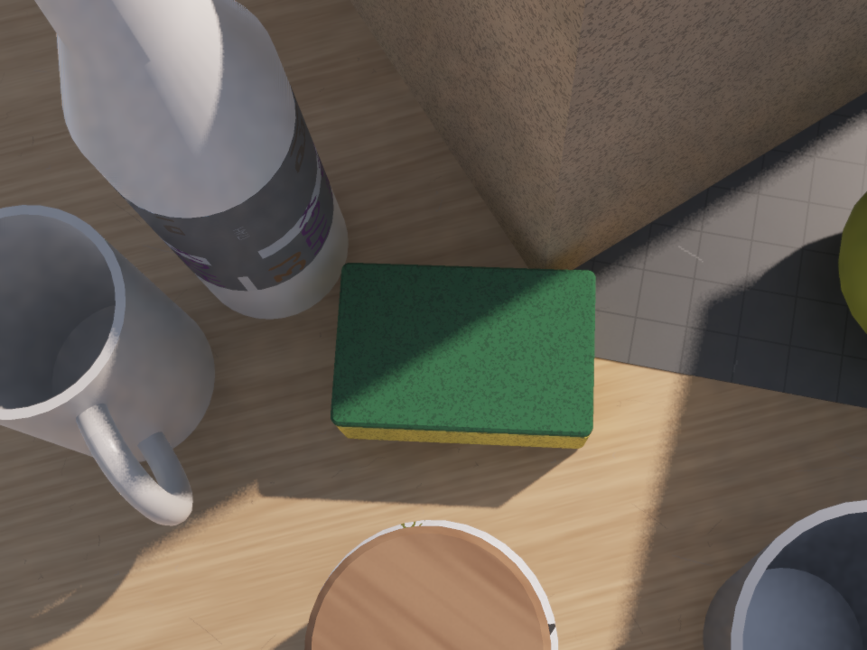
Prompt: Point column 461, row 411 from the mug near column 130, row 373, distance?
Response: 110 mm

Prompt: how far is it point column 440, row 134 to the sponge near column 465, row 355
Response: 105 mm

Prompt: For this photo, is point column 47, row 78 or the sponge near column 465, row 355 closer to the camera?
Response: The sponge near column 465, row 355

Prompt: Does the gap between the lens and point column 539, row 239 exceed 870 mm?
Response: No

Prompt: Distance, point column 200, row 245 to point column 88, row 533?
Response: 137 mm

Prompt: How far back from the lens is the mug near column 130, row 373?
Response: 328 mm

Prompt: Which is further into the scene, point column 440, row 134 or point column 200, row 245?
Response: Point column 440, row 134

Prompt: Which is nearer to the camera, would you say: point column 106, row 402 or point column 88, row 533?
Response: Point column 106, row 402

